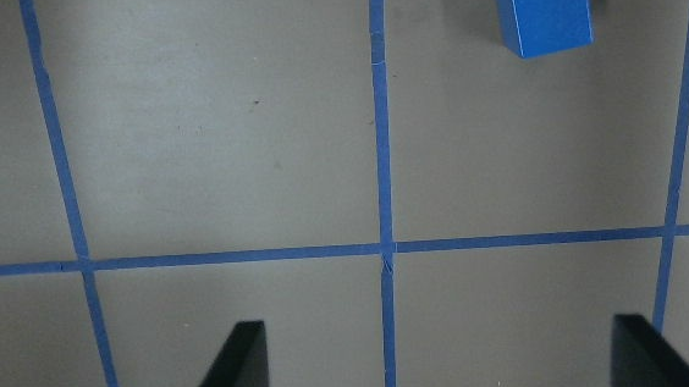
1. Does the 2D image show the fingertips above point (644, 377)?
Yes
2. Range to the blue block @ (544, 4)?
366 millimeters
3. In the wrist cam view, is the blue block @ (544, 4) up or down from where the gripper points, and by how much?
Up by 113 millimeters
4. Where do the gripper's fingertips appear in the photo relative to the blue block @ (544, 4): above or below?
Below
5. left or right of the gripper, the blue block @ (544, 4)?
Right
